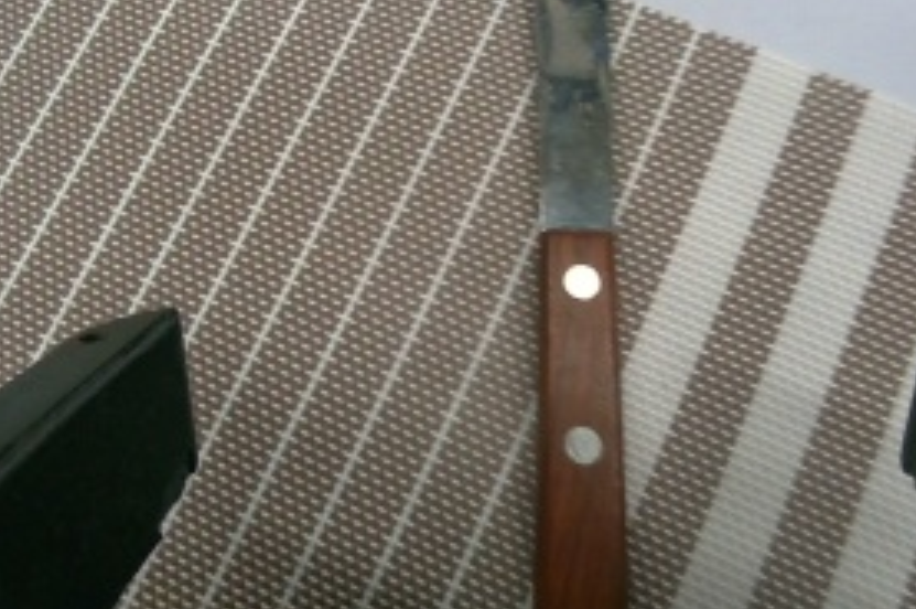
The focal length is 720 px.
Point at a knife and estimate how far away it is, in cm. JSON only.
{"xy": [580, 577], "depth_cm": 11.3}
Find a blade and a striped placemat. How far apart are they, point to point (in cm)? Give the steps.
Blade: pixel (573, 51), depth ≈ 13.8 cm
Striped placemat: pixel (219, 137), depth ≈ 14.2 cm
Gap in the image plane ≈ 7.1 cm
Depth gap = 14.2 - 13.8 = 0.4 cm
Total distance = sqrt(gap in the image plane^2 + depth gap^2) = sqrt(7.1^2 + 0.4^2) = 7.1 cm
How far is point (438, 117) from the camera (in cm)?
14.0
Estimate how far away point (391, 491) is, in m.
0.126
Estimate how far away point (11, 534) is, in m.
0.058
